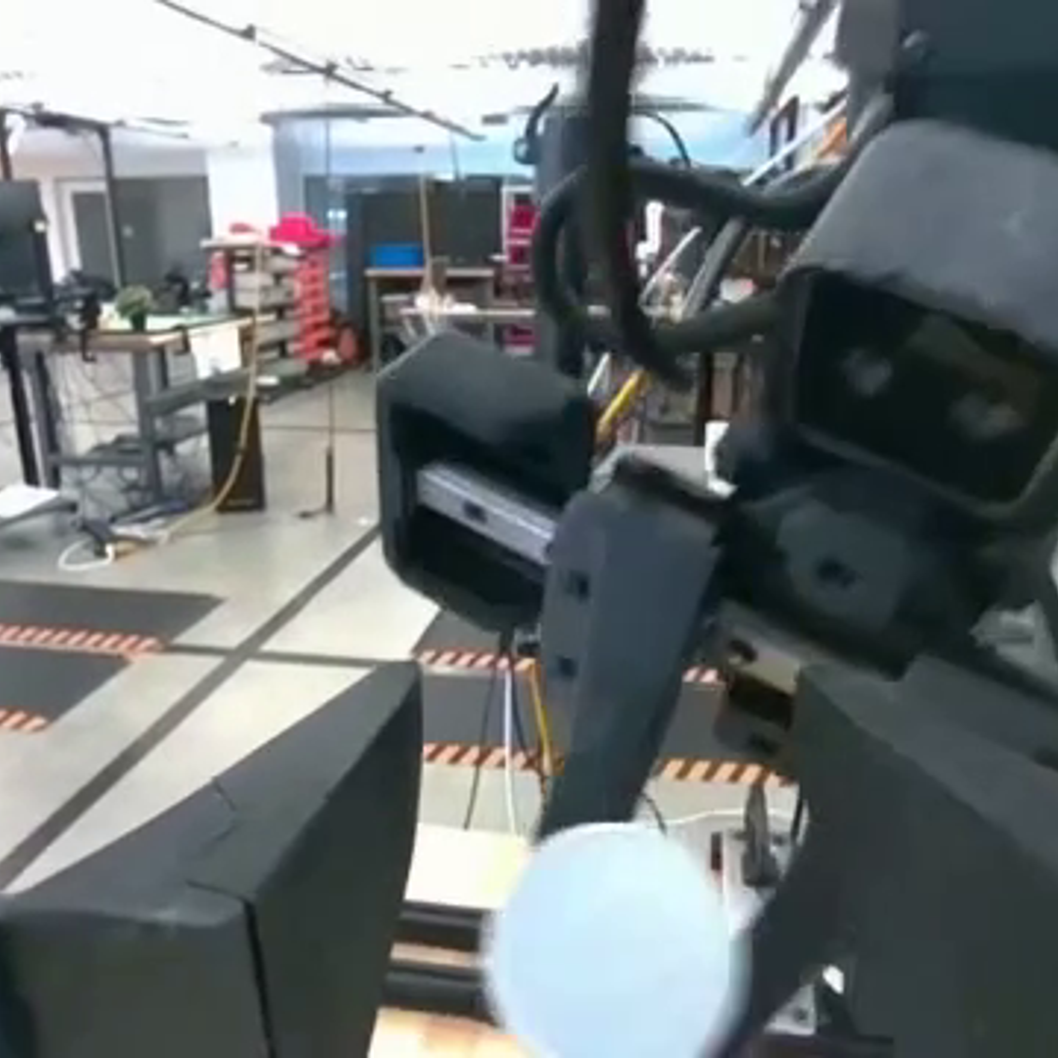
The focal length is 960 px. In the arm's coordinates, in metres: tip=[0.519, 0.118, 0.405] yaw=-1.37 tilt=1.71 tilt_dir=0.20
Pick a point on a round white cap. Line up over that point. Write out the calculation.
Round white cap: at (612, 941)
Spot straight below the gripper: (612, 820)
Error right in the picture ≈ 0.000 m
Error up in the picture ≈ -0.009 m
Picture right, in the arm's axes = (cos(yaw), sin(yaw)) = (cos(-1.37), sin(-1.37)) = (0.199, -0.980)
Picture up, in the arm's axes = (-sin(yaw), cos(yaw)) = (0.980, 0.199)
Move = error right × picture right + error up × picture up = 0.000 × (0.199, -0.980) + (-0.009) × (0.980, 0.199) = (-0.009, -0.002) m
Goal = tip + move = (0.519, 0.118) + (-0.009, -0.002) = (0.510, 0.116) m
Distance to move = √((-0.009)² + (-0.002)²) = 0.009 m
Lined up to begin with (within 0.02 m)? 0.009 < 0.02, so yes
